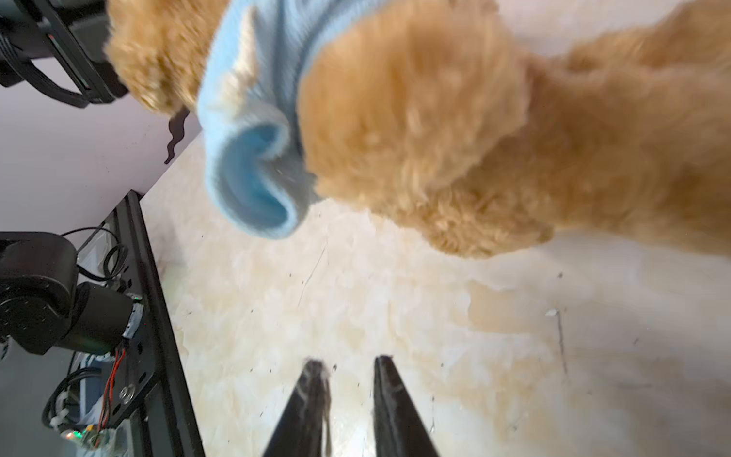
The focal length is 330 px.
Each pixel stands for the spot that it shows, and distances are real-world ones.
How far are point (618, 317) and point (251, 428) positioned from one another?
0.248 metres

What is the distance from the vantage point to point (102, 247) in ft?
1.700

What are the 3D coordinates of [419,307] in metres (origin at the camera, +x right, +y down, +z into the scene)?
(0.036, 0.049, 0.234)

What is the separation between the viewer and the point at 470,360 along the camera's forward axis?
8.13 inches

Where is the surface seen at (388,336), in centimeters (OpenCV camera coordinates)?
(1.4, 6.8, 23.6)

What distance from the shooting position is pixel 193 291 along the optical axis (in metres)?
0.364

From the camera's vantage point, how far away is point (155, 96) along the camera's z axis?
0.141 m

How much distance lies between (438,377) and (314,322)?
0.104 metres

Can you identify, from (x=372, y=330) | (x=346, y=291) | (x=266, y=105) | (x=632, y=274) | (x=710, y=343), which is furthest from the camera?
(x=346, y=291)

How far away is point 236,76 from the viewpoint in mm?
89

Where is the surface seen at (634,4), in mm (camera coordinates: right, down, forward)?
(212, -166, 253)

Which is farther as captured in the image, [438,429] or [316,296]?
[316,296]

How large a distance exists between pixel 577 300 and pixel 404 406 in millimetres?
159

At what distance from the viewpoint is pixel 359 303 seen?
0.258 metres

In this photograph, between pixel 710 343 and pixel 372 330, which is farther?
pixel 372 330

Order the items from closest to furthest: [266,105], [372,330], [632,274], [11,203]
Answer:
1. [266,105]
2. [632,274]
3. [372,330]
4. [11,203]

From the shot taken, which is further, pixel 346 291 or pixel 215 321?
pixel 215 321

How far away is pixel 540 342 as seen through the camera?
19.4 cm

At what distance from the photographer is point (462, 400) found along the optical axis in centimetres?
20.0

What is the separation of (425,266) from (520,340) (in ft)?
0.237

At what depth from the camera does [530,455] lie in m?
0.178

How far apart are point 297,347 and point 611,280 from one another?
21.2cm

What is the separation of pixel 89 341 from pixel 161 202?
235mm
